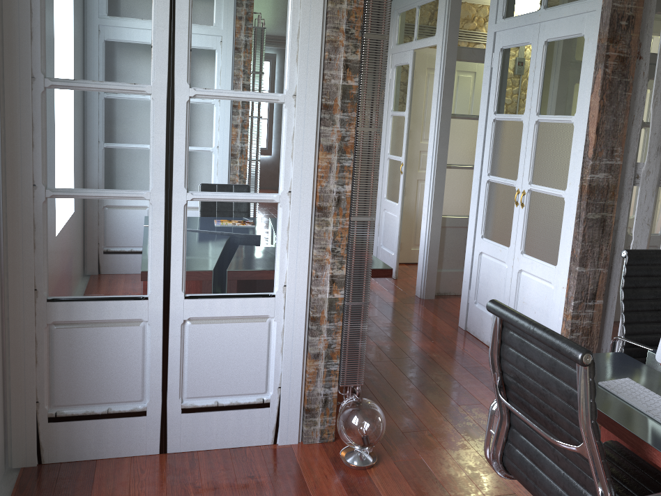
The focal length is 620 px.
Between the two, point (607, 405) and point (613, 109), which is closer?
point (607, 405)

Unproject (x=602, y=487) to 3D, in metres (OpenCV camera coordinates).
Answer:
(0.67, 0.59, 1.56)

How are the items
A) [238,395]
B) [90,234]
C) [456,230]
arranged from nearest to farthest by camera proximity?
[90,234]
[238,395]
[456,230]

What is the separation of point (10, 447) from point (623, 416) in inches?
92.5

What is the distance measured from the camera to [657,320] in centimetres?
281

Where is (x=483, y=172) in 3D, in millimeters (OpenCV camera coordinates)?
(1101, -543, 4438)

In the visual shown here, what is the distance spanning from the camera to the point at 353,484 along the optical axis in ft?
8.79

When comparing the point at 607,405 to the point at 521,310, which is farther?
the point at 521,310

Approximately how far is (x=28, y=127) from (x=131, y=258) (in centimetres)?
65

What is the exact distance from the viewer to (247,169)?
2643mm

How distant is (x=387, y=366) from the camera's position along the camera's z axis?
3942 millimetres

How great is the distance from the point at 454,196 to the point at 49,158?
3749mm

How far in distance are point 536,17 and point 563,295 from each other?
172cm

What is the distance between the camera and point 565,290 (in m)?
3.57

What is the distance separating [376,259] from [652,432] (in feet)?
7.57

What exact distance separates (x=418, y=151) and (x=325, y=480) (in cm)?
439

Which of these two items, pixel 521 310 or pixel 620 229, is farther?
pixel 521 310

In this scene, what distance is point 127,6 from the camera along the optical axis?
2.37 meters

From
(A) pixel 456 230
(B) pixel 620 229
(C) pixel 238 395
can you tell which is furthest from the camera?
(A) pixel 456 230

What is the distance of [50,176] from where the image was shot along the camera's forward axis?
2.43 metres

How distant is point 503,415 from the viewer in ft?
6.52

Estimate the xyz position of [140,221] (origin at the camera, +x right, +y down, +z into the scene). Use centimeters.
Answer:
(-79, -11, 257)

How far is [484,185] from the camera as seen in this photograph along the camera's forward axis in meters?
4.42
